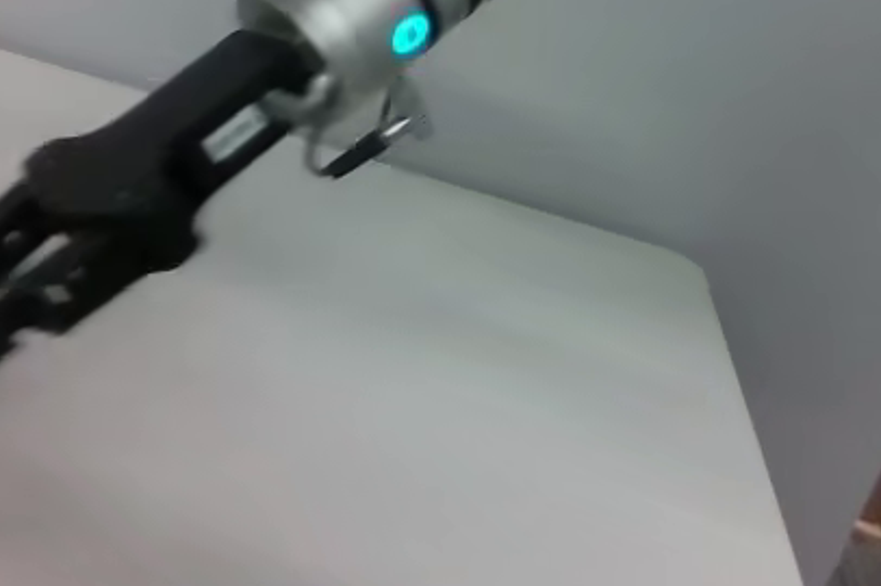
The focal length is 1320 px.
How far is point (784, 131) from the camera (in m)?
0.82
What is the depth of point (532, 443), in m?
0.57
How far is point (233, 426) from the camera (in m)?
0.52
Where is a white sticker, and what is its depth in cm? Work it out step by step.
Pixel: (231, 137)
Opposite edges: (208, 156), (261, 111)
Size in the image = sqrt((261 - 208)^2 + (156 - 111)^2) = 70 px
Real size: about 2.2 cm
Depth = focal length * real size / size in the image = 1320 * 2.2 / 70 = 41.5 cm
